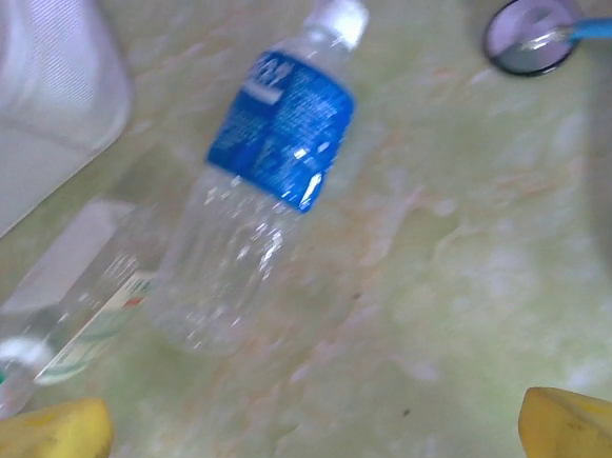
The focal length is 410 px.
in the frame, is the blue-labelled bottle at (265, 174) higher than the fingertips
yes

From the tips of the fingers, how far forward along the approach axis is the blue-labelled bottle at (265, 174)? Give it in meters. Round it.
0.14m

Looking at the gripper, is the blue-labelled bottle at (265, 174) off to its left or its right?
left

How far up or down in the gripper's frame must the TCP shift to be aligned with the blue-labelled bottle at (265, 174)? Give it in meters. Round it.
up: 0.02m

